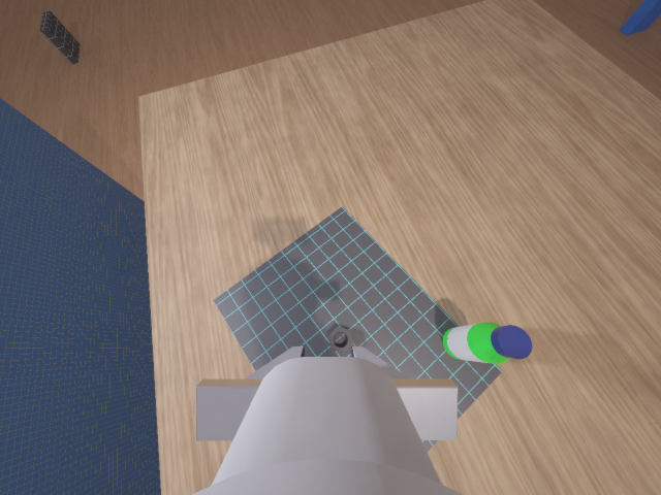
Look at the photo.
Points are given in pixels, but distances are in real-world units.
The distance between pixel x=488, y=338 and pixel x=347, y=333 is 16.7 cm.
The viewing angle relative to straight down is 22°.
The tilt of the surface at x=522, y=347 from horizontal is 0°.
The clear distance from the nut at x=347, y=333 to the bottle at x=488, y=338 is 12.6 cm.
